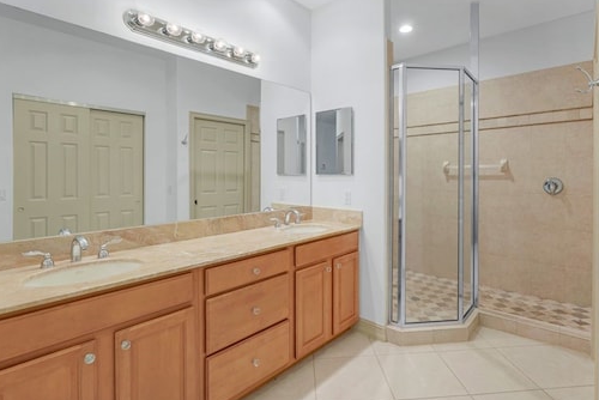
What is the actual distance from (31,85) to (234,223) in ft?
4.37

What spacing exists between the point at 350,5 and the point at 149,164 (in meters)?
1.93

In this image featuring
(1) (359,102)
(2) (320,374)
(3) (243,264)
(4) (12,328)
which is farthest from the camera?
(1) (359,102)

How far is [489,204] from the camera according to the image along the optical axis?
3250 mm

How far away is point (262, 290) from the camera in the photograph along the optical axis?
1941 mm

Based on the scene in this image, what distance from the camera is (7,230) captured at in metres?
1.65

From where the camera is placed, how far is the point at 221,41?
233 centimetres

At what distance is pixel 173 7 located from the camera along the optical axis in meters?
2.10

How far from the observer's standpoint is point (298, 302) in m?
2.17

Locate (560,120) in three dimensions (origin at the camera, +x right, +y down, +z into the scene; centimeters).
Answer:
(229, -70, 276)

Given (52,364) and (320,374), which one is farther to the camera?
(320,374)

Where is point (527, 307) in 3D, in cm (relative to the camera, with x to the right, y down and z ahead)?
(196, 92, 280)

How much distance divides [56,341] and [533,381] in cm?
243

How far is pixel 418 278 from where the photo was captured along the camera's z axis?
279cm

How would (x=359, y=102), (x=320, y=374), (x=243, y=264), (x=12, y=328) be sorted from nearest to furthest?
(x=12, y=328) < (x=243, y=264) < (x=320, y=374) < (x=359, y=102)

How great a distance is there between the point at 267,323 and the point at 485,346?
164 centimetres

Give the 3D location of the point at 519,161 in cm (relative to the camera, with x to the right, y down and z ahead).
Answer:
(208, -37, 302)

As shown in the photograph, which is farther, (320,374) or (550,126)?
(550,126)

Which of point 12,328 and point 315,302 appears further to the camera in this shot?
point 315,302

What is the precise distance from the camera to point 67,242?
1790 millimetres

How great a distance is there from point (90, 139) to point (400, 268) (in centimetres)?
212

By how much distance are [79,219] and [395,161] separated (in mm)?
1999

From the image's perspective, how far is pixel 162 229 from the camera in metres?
2.13
